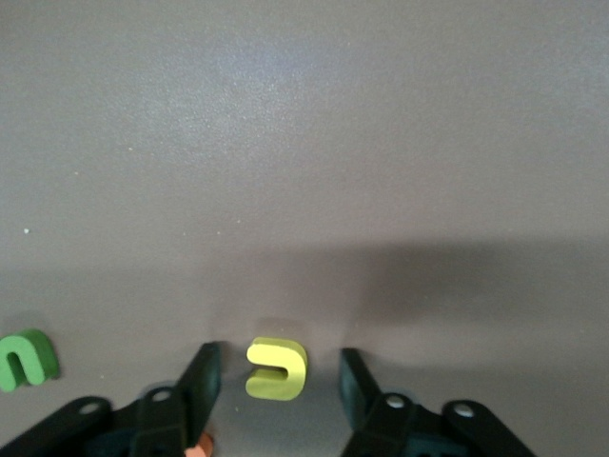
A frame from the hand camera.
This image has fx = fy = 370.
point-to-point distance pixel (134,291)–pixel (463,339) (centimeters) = 13.9
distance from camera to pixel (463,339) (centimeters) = 14.6
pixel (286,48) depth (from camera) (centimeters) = 14.1
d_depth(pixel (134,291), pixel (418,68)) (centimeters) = 2.3
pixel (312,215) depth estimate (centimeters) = 14.7
